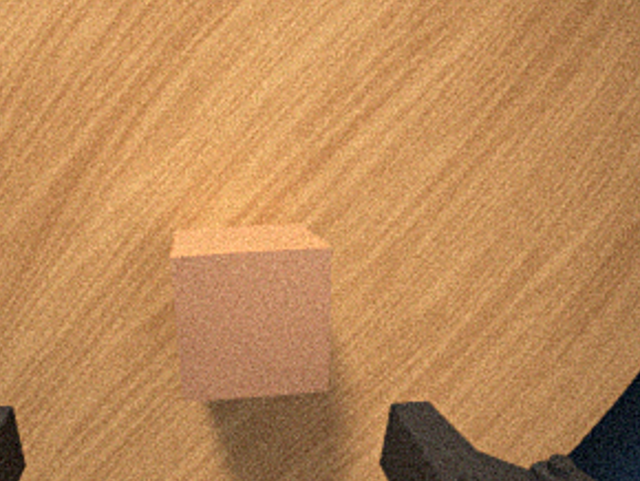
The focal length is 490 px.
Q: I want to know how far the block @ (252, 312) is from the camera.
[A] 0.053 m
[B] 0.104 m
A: B
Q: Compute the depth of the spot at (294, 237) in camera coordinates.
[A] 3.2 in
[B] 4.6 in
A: B
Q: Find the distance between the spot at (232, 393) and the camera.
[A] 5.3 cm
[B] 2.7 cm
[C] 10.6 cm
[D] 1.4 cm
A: C
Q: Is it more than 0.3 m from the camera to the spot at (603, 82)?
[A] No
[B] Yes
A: A
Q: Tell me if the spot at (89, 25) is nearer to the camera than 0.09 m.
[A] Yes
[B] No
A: B
